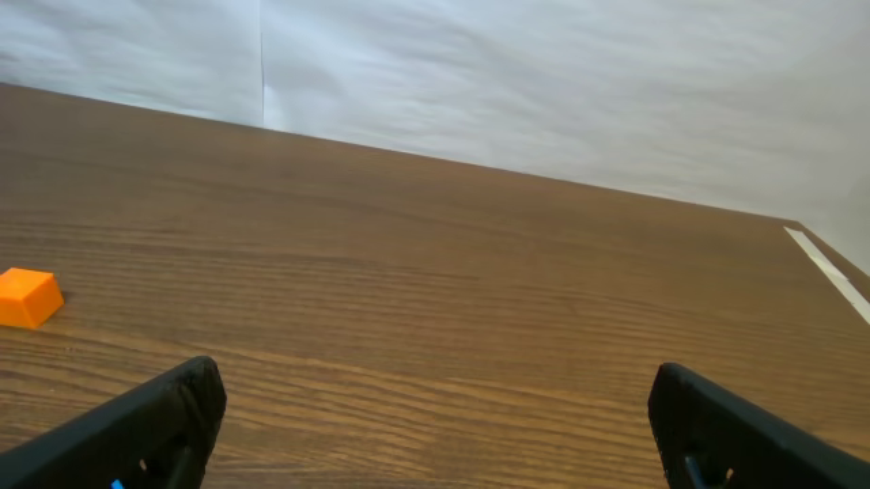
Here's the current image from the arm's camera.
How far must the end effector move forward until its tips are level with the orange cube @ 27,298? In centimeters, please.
12.7 cm ahead.

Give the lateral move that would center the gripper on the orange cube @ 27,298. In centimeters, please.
Best guess: 26.2 cm to the left.

